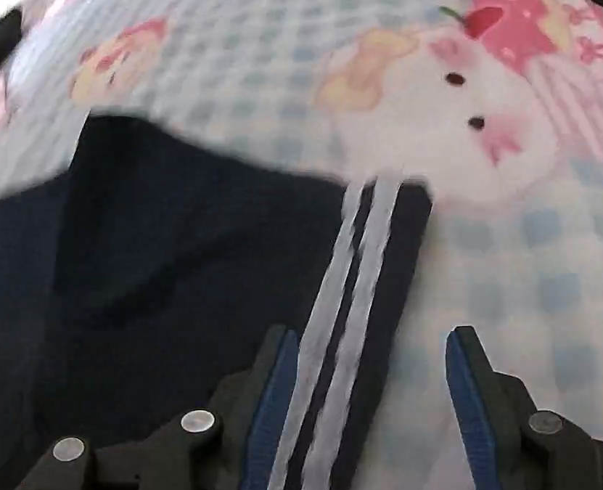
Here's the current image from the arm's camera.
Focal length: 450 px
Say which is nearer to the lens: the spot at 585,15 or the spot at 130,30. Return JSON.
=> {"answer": "spot at 585,15"}
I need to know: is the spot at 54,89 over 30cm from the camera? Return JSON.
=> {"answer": true}
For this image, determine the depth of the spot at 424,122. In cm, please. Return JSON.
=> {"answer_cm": 22.4}
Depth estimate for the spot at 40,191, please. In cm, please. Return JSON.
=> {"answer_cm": 29.3}
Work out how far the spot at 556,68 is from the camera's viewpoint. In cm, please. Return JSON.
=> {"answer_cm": 21.4}
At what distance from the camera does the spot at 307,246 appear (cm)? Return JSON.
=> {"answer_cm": 19.4}
